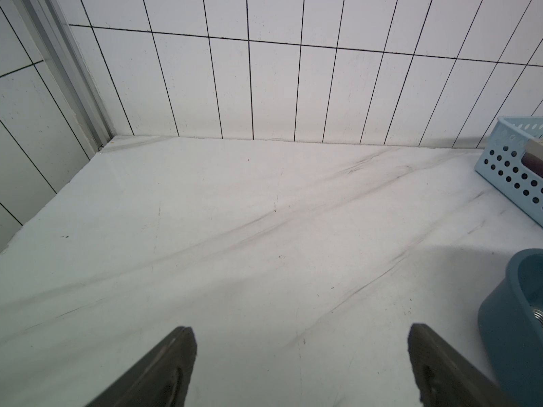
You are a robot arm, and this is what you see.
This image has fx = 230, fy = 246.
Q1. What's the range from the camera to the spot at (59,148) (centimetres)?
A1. 35.9 centimeters

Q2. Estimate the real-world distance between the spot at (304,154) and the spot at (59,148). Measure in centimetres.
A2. 36.1 centimeters

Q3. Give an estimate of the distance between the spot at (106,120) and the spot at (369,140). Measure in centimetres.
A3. 46.5 centimeters

